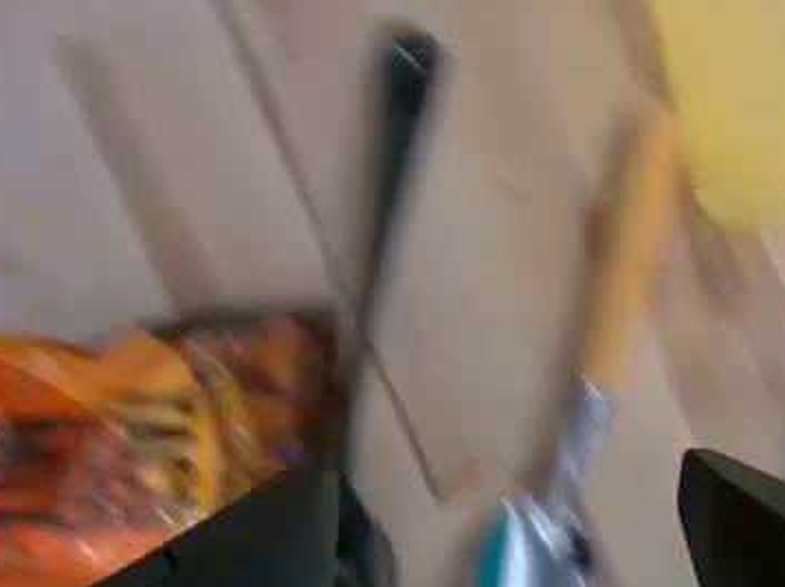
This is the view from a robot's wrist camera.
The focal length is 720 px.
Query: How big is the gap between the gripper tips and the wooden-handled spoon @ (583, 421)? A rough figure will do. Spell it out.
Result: Twelve centimetres
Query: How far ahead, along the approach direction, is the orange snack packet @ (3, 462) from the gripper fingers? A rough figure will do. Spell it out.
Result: Four centimetres
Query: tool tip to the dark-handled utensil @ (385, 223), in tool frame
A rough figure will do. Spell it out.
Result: Three centimetres to the left; two centimetres up; eleven centimetres forward
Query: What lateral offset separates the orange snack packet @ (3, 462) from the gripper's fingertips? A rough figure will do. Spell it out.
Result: Eleven centimetres to the left
